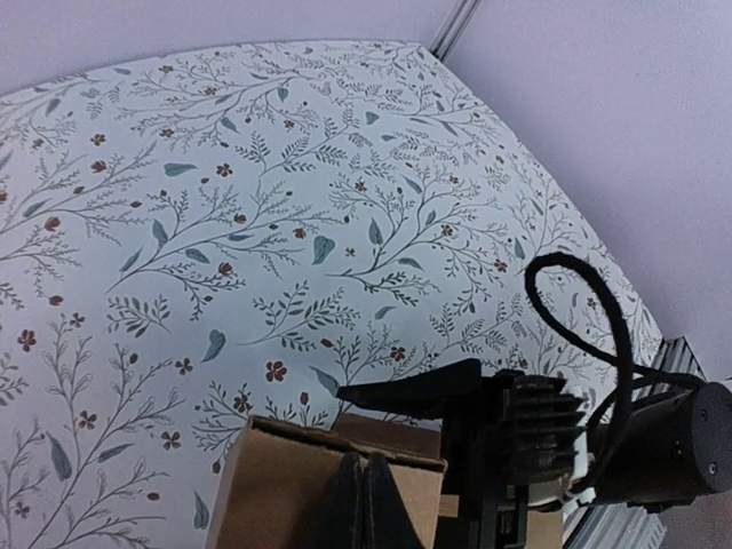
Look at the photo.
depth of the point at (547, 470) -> ~10.9 centimeters
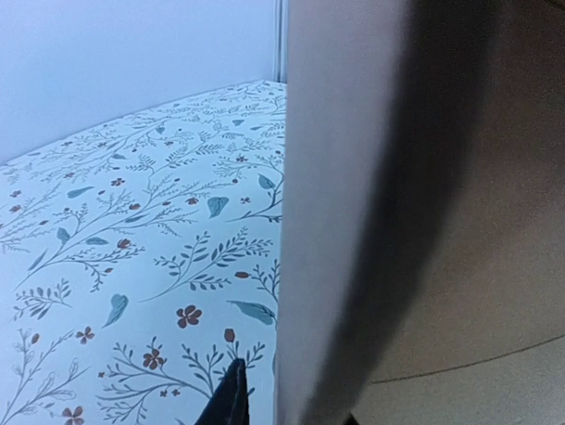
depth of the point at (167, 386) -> ~14.1 centimeters
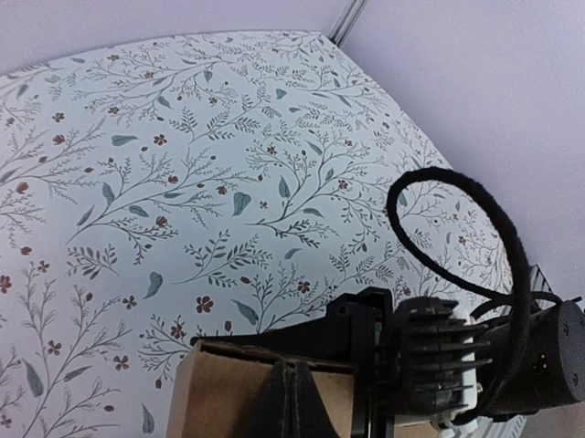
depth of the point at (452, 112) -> ~58.5 centimeters
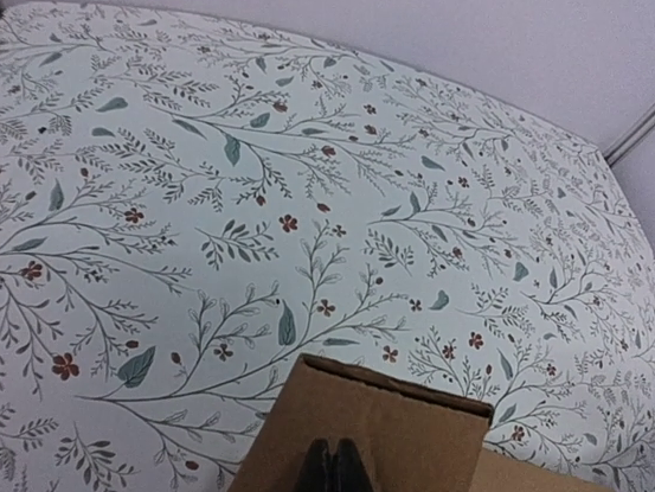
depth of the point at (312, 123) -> ~41.7 centimeters
